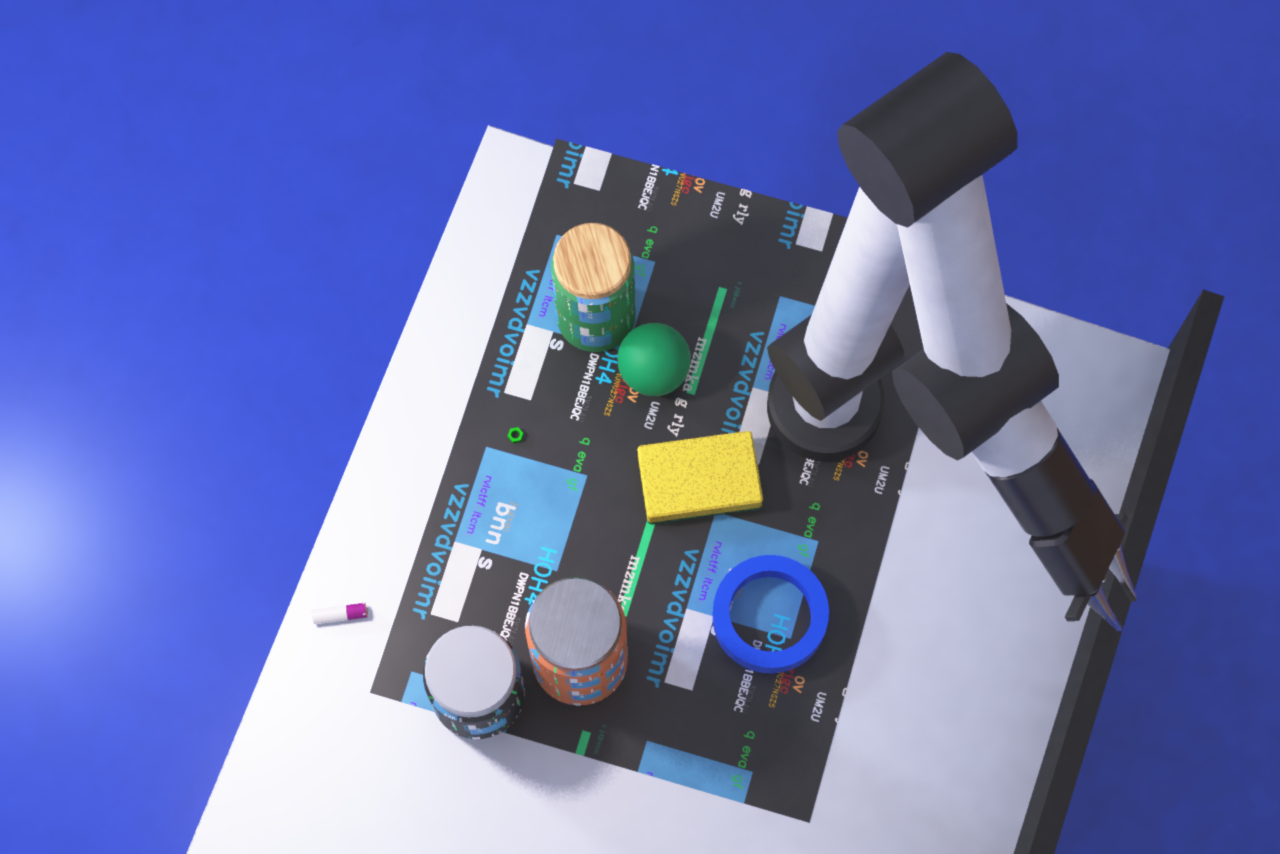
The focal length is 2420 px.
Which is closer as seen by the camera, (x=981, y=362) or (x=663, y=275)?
(x=981, y=362)

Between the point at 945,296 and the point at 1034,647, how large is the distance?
0.625 metres

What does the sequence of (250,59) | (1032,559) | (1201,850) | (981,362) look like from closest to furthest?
1. (981,362)
2. (1032,559)
3. (1201,850)
4. (250,59)

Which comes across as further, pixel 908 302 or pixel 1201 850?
pixel 1201 850

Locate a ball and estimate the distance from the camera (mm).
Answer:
(654, 359), 2235 mm

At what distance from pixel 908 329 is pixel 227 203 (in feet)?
3.905

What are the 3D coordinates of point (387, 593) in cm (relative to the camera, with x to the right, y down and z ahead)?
(-23.4, 15.4, 223.7)

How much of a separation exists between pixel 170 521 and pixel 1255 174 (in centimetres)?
147.8

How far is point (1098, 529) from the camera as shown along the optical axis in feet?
6.044

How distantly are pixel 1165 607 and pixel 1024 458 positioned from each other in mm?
1294

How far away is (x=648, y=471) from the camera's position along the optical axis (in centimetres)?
224.4

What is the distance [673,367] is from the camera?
224.1 cm

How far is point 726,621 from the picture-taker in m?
2.203

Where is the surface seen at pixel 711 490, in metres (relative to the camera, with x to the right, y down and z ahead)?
(0.066, 0.059, 2.238)

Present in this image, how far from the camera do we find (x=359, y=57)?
323.8 centimetres

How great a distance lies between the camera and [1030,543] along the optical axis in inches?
72.09

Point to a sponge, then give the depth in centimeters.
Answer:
(700, 477), 224.2 centimeters

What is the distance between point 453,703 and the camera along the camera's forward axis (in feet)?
6.887

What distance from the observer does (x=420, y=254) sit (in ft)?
10.335
